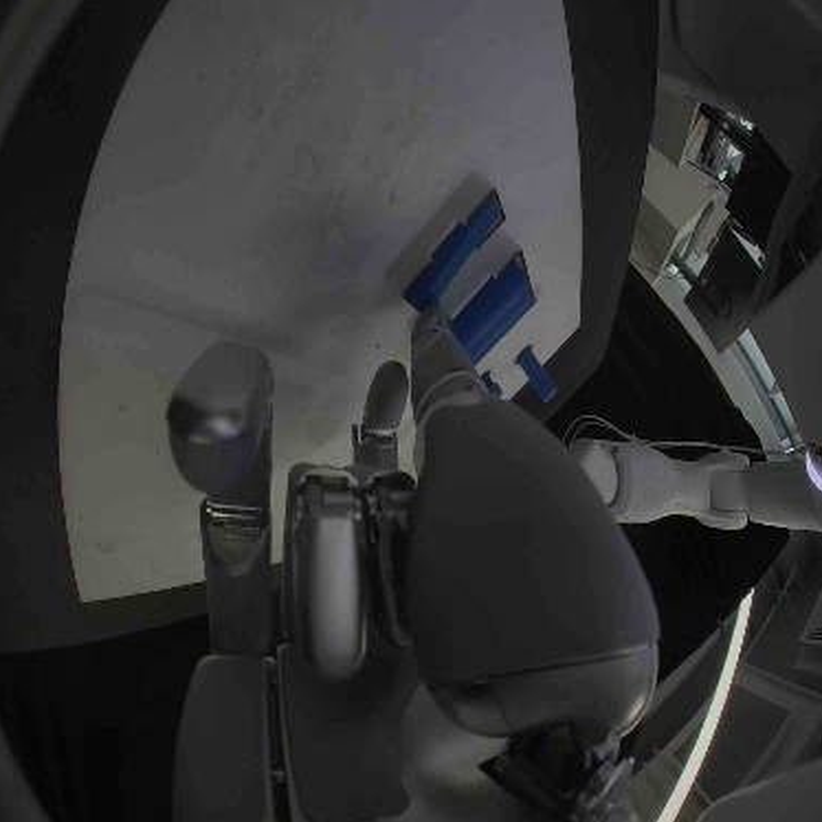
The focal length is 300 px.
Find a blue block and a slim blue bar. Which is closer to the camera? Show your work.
Blue block: at (528, 361), depth ≈ 25.3 cm
Slim blue bar: at (447, 260), depth ≈ 12.3 cm
Compare the depths: 12.3 < 25.3
Closer to the camera: slim blue bar
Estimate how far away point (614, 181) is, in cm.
16.4
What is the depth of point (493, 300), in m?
0.143
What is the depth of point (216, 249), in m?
0.072
